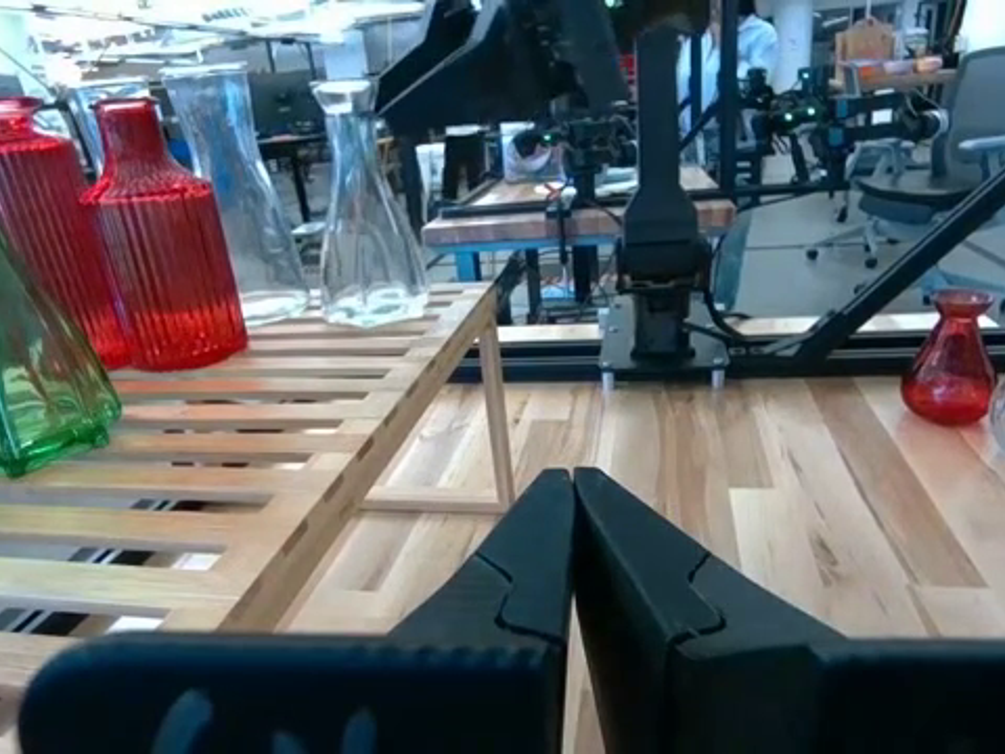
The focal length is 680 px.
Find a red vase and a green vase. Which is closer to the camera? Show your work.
Red vase: at (951, 375), depth: about 54.2 cm
Green vase: at (15, 394), depth: about 24.7 cm
Compare the depths: 24.7 < 54.2
Closer to the camera: green vase
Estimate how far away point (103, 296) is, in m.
0.344
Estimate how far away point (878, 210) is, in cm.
337.0
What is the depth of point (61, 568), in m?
0.189
